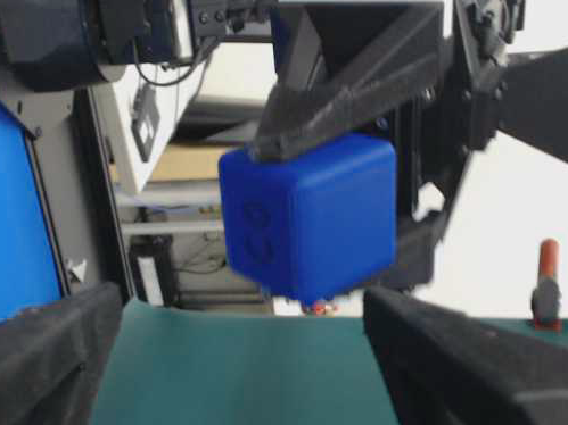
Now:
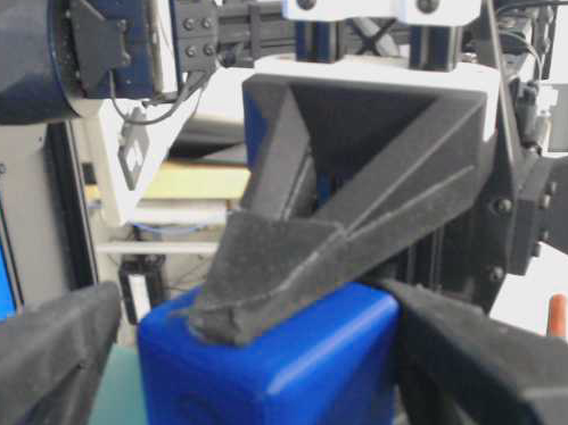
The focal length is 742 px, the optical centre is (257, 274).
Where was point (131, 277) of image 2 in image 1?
[140, 259]
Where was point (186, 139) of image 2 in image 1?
[188, 121]
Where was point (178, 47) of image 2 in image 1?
[192, 14]
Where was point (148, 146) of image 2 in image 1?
[159, 119]
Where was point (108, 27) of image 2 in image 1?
[130, 0]
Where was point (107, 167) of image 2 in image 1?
[122, 140]
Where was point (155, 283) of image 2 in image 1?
[164, 265]
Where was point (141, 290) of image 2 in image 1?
[151, 272]
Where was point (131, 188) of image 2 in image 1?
[144, 159]
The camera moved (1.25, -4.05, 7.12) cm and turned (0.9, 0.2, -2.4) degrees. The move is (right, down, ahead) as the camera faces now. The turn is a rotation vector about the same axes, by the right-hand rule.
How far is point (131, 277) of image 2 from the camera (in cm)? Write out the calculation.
In image 1: (140, 259)
Lens distortion: small
With the camera's turn undone = (140, 259) rotated by (-0.9, -0.2, 2.4) degrees = (138, 266)
Disparity in y = 266 - 277 = -11 px
Pixels from centre = 266 - 274 = -8 px
Depth = (focal length * move down - pixels from centre * move ahead) / disparity = (742 * (-4.05) - (-8) * 7.12) / (-11) = (-3005.1 - (-56.96)) / (-11) = -2948.14 / (-11) = 268.0 cm
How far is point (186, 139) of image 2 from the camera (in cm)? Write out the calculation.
In image 1: (188, 121)
Lens distortion: small
With the camera's turn undone = (188, 121) rotated by (-0.9, -0.2, 2.4) degrees = (192, 130)
Disparity in y = 130 - 139 = -9 px, too small to triangulate
Estimated depth ~ 236.2 cm
